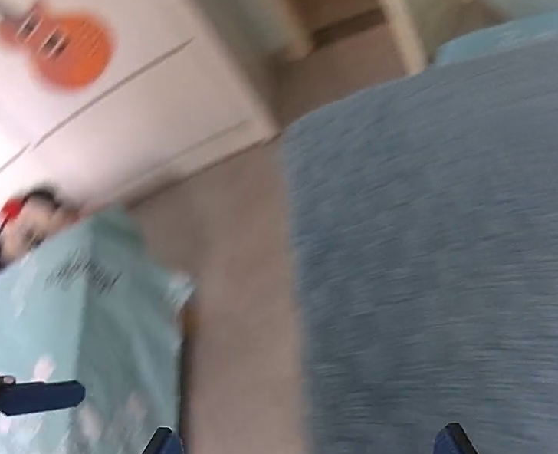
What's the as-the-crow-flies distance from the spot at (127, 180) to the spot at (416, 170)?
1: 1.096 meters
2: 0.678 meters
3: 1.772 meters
3
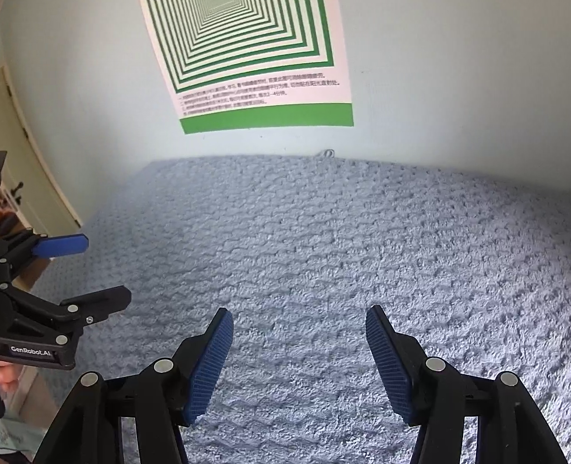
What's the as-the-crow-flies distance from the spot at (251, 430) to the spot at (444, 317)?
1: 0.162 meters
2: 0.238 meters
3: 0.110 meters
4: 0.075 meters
2
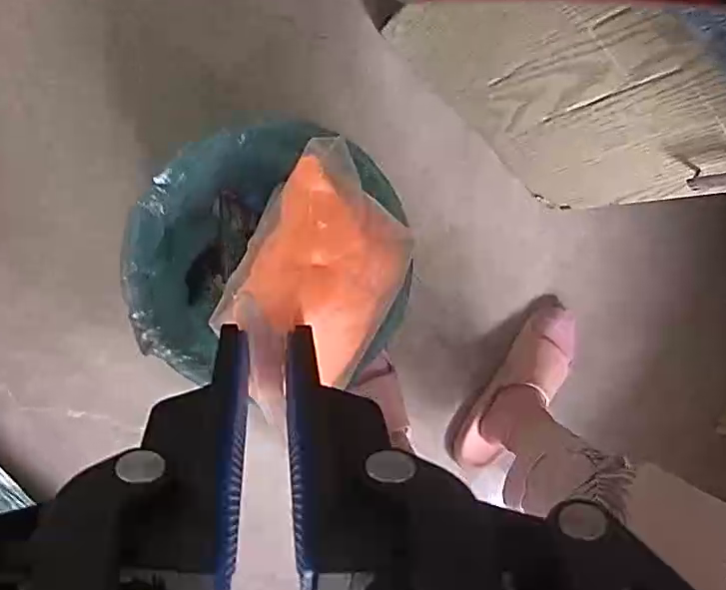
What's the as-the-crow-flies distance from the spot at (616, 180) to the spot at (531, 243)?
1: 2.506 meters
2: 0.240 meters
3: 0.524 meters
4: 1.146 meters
2
